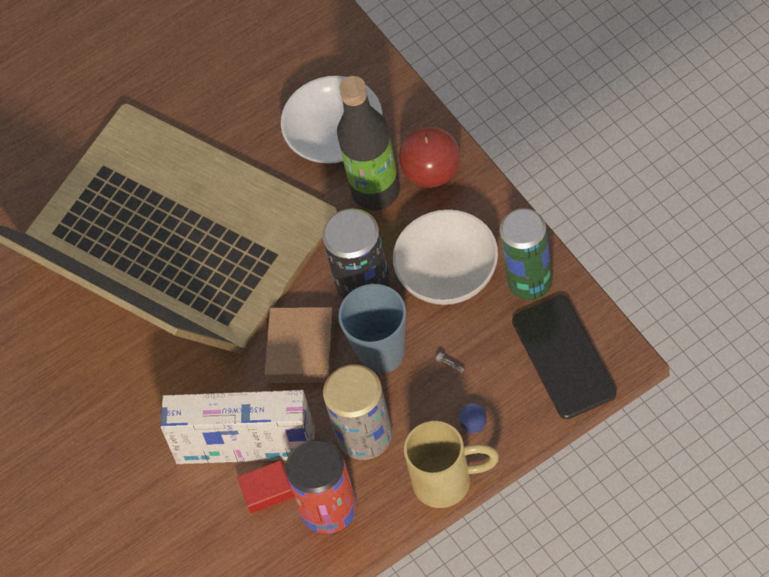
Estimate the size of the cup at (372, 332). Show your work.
Real size: about 10.6 cm
Edges: (372, 284), (372, 370)
Apparent size = 370 - 284 = 86 px
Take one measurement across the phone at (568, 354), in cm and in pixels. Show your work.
Real size: about 7.2 cm
Edges: (537, 371), (591, 343)
Apparent size = sqrt((591 - 537)^2 + (371 - 343)^2) = 61 px
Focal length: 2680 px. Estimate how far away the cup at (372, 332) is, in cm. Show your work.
Depth = focal length * real size / apparent size = 2680 * 10.6 / 86 = 330.3 cm
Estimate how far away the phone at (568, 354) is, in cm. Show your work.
Depth = focal length * real size / apparent size = 2680 * 7.2 / 61 = 316.3 cm
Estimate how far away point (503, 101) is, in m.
4.365
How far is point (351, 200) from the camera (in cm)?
327.7
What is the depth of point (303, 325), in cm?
317.4
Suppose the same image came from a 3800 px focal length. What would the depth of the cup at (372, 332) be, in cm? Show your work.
Depth = focal length * real size / apparent size = 3800 * 10.6 / 86 = 468.4 cm
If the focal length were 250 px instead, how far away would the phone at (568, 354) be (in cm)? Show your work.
Depth = focal length * real size / apparent size = 250 * 7.2 / 61 = 29.5 cm
